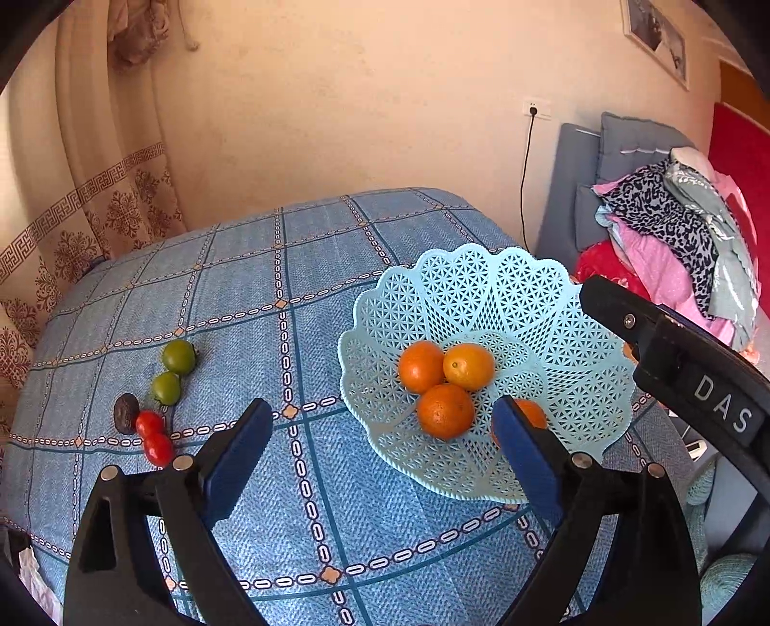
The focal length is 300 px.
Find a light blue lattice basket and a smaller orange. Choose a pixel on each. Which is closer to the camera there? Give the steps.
Light blue lattice basket: at (511, 303), depth ≈ 26.0 cm
Smaller orange: at (421, 364), depth ≈ 20.7 cm
Comparison: 20.7 < 26.0
Closer to the camera: smaller orange
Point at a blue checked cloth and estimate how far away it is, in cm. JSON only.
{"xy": [330, 538], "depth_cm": 15.1}
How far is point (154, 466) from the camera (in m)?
0.170
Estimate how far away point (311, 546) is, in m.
0.146
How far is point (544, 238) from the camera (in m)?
1.410
